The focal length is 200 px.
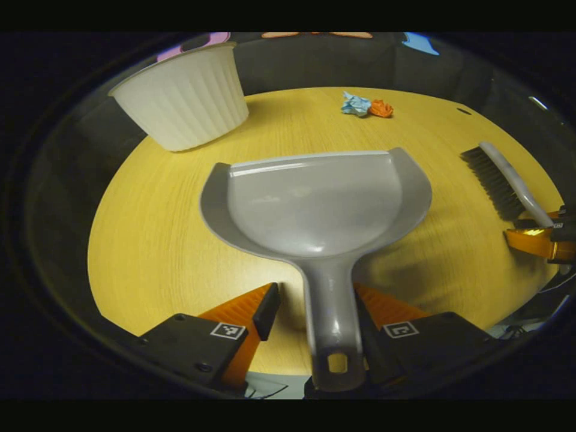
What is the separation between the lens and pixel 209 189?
176mm

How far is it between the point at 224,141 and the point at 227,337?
338 millimetres

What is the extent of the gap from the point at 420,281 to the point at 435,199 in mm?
120

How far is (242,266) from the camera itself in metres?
0.175

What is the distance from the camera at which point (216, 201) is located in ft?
0.585

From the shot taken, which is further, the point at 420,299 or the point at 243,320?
the point at 420,299

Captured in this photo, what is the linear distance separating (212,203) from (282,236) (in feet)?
0.247

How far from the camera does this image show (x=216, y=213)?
0.168 metres

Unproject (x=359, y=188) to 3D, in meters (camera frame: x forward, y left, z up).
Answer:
(0.181, -0.071, 0.032)

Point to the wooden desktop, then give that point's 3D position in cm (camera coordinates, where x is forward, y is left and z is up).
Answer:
(155, 240), at (21.1, 17.9, -3.5)

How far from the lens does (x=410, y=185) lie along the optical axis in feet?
0.510

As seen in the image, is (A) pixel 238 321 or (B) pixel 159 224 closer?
(A) pixel 238 321

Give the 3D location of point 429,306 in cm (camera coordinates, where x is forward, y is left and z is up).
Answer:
(12.0, -12.6, -9.5)

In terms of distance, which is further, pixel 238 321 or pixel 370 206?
pixel 370 206

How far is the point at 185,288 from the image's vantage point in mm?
169

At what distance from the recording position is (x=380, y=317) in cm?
8.0

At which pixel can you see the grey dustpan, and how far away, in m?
[318,204], 0.180 m

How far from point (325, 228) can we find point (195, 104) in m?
0.284

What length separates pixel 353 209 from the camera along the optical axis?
17.2 cm

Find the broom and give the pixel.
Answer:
[497,179]
